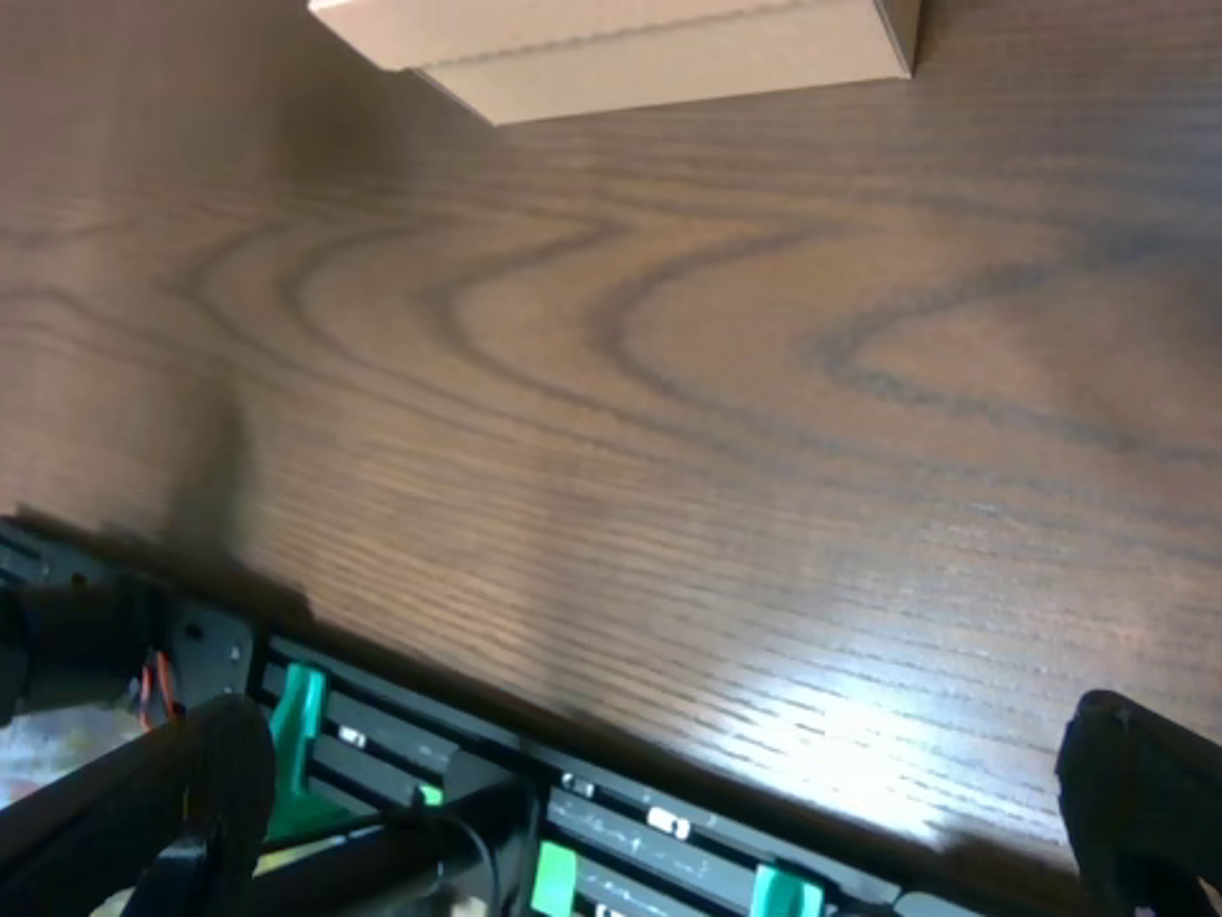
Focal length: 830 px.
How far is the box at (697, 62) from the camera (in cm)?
30.9
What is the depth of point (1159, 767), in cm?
7.7
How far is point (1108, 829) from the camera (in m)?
0.084
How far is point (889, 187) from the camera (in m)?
0.291
